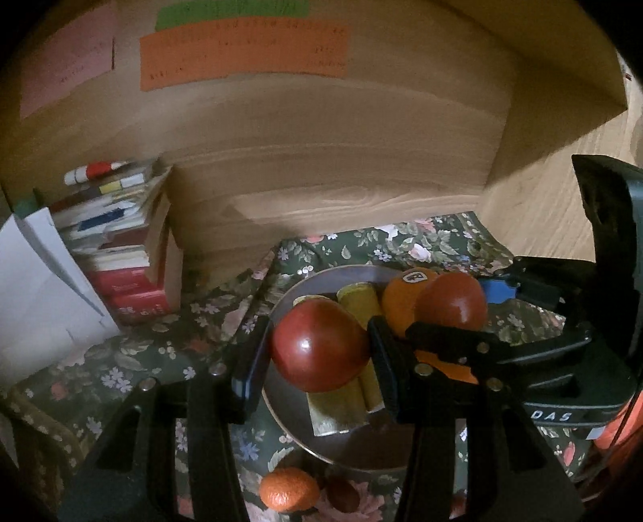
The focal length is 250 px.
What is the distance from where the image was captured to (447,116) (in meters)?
0.27

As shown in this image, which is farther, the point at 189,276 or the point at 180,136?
the point at 189,276

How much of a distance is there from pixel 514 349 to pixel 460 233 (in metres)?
0.33

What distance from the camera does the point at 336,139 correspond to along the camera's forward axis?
25.4 centimetres

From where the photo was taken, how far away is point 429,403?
58 mm

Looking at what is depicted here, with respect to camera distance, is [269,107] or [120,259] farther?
[269,107]

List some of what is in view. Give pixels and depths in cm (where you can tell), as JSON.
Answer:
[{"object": "red apple", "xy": [319, 345], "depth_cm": 9.2}, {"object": "bananas", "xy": [357, 304], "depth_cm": 19.8}, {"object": "small mandarin", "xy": [288, 487]}]

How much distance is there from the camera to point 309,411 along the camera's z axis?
0.15m

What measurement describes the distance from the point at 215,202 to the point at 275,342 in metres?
0.21

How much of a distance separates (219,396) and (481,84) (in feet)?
1.44

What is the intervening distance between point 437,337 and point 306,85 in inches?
9.54

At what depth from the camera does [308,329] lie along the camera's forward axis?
9.5cm

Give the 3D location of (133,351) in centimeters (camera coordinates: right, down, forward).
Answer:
(-15.0, 7.4, 14.5)

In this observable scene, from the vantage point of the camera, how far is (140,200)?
0.14 m

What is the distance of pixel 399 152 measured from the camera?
290 millimetres

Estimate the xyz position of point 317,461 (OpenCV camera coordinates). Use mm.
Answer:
(-3, 145, 133)

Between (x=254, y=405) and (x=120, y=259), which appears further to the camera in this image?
(x=120, y=259)

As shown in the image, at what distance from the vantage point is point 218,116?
194 mm
